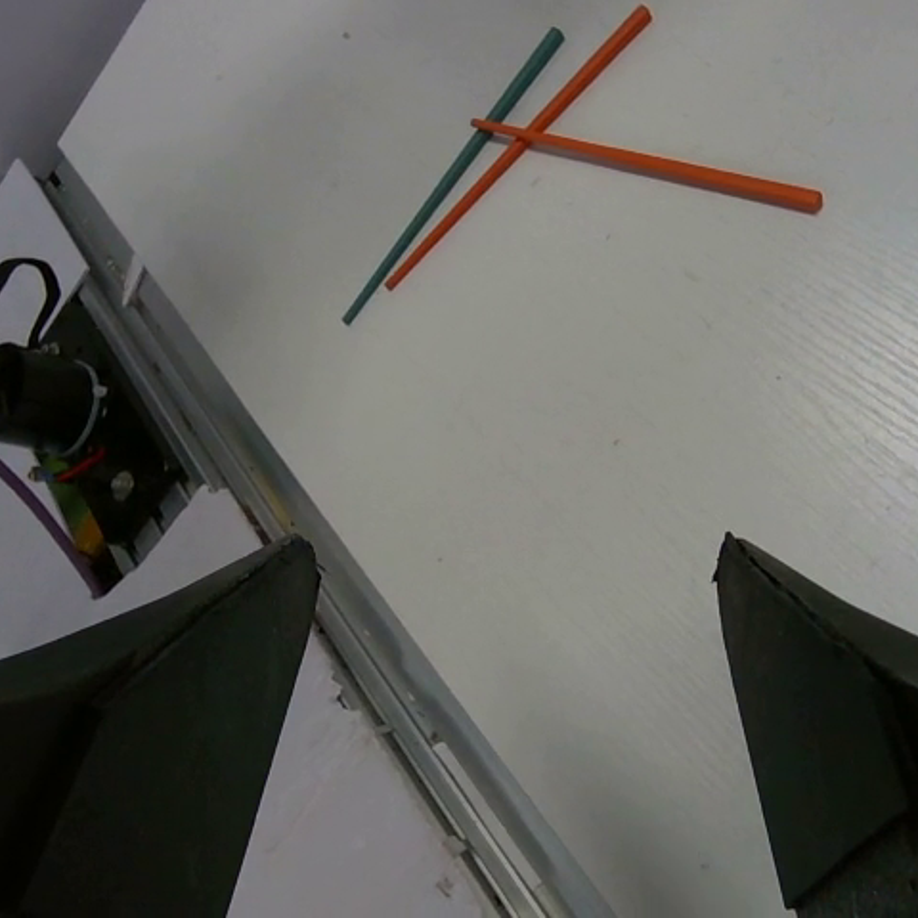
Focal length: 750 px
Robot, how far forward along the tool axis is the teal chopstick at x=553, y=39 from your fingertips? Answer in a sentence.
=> Ignoring sideways offset, the teal chopstick at x=553, y=39 is ahead of the fingertips along the approach axis by 32.8 centimetres.
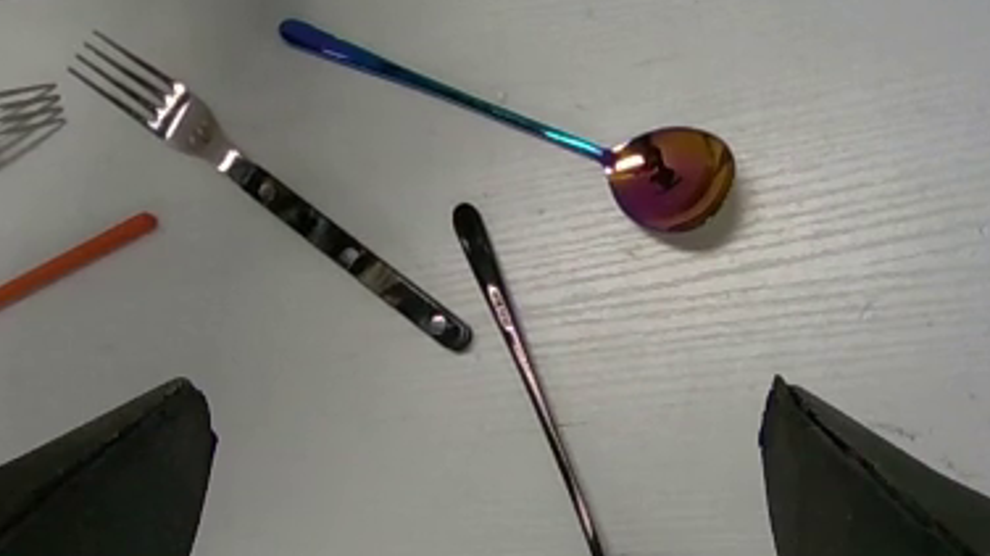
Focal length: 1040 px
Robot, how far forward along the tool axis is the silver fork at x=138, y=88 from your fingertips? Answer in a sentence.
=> Ignoring sideways offset, the silver fork at x=138, y=88 is ahead of the fingertips along the approach axis by 27.4 centimetres.
